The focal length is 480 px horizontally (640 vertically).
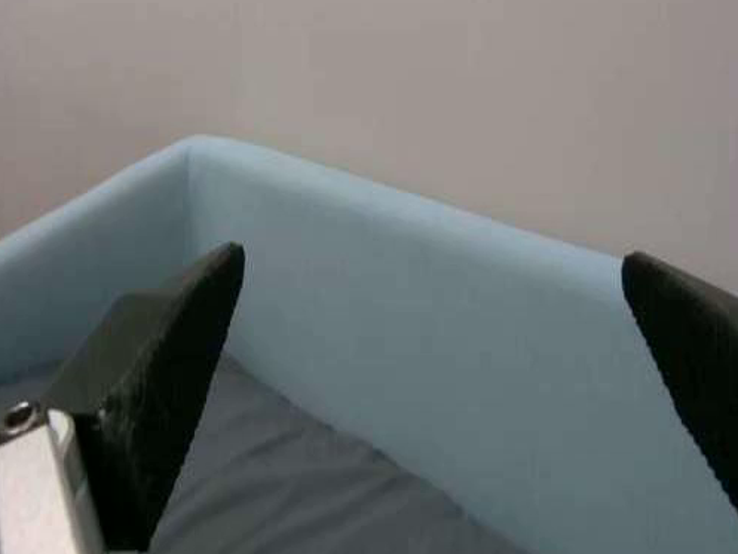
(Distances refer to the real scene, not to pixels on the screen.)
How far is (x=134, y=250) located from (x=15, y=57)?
1042 millimetres

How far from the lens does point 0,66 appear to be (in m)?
1.685

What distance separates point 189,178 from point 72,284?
289 mm

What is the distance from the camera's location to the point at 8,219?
1.833 metres

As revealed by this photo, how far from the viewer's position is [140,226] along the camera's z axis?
101.7cm

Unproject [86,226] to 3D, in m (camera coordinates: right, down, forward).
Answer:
(-0.533, -0.072, 0.928)

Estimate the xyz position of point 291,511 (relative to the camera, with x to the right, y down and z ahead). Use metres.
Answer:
(-0.101, 0.230, 0.635)

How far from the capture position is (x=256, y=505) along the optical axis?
2.084 feet

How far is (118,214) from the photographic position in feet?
3.190

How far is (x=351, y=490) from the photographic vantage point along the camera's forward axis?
68.9 cm

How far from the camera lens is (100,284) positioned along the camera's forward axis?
38.21 inches

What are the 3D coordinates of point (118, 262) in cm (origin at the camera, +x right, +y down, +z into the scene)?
(-50.7, -2.3, 99.3)

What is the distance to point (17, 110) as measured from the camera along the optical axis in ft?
5.494

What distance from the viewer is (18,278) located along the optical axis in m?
0.850

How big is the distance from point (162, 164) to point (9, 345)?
37.3cm
